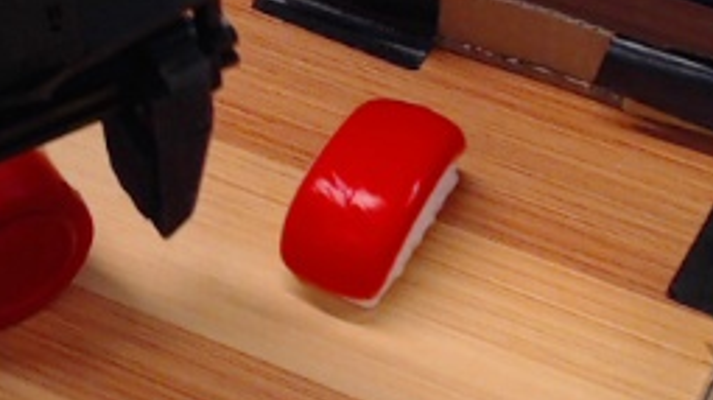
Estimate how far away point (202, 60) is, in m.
0.360
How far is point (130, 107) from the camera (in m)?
0.376
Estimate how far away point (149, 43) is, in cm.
36.0
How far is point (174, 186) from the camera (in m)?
0.383
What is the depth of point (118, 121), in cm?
38.9
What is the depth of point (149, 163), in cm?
38.0
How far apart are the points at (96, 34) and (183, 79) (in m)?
0.024
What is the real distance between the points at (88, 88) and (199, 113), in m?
0.026
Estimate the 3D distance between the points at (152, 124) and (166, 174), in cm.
1.7
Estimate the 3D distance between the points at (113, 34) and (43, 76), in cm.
1.8
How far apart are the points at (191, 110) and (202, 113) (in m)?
0.004
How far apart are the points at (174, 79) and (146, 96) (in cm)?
0.8
